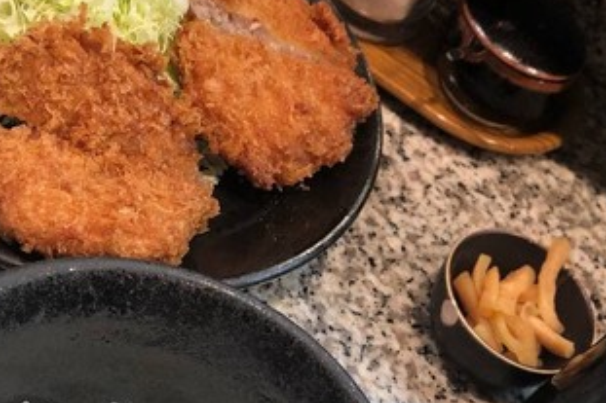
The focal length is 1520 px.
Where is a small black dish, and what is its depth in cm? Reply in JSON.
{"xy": [470, 339], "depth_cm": 56.2}
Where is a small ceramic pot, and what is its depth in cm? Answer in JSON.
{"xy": [511, 53], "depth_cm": 63.7}
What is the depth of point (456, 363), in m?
0.58
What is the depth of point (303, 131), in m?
0.57
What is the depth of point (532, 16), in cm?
65.5
